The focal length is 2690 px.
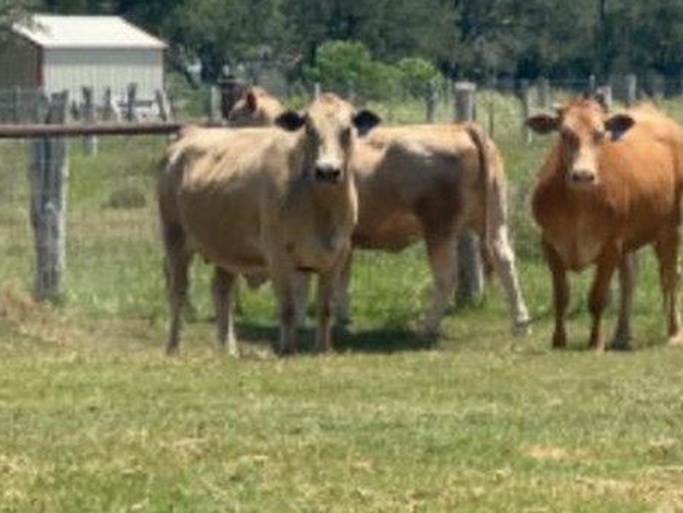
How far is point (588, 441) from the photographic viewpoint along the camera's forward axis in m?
13.2

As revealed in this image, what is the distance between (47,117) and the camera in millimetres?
23954

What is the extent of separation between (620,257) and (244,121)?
4168 millimetres

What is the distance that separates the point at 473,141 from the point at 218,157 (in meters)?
2.13

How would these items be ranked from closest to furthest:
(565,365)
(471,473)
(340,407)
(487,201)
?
(471,473) < (340,407) < (565,365) < (487,201)

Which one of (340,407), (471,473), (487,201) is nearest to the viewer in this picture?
(471,473)

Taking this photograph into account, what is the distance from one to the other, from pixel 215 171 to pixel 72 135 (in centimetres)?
172

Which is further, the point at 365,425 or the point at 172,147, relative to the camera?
the point at 172,147

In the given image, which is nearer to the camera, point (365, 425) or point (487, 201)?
point (365, 425)

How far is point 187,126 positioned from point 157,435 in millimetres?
7743

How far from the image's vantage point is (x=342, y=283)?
21345 mm

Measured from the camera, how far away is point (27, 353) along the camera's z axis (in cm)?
1898

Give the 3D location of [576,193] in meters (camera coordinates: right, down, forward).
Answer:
(1.72, -0.46, 19.67)

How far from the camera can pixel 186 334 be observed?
21006 millimetres

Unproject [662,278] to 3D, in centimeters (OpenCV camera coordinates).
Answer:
(246, 17, 2053)

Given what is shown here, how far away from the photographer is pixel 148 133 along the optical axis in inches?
857

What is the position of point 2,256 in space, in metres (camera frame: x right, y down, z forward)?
(-2.92, 0.00, 23.41)

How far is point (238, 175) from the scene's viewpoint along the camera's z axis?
19780 millimetres

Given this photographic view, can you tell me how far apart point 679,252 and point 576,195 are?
2.15m

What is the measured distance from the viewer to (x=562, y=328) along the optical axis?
19.7 metres

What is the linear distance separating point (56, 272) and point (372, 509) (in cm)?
1149

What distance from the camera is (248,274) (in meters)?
20.3

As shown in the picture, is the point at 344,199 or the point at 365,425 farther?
the point at 344,199
